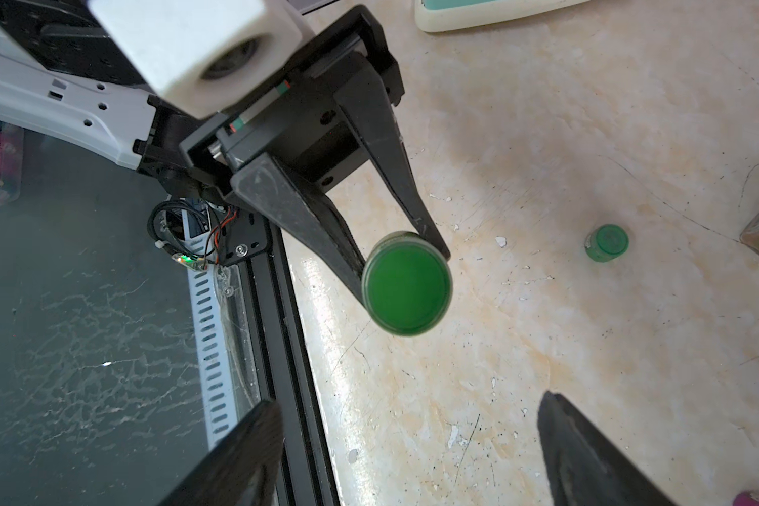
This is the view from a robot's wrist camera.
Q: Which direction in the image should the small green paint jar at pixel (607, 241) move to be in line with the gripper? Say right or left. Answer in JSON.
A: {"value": "left"}
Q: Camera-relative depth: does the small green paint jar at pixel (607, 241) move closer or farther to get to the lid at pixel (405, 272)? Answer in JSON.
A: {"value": "closer"}
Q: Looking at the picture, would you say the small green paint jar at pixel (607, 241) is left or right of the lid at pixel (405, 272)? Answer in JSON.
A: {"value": "right"}
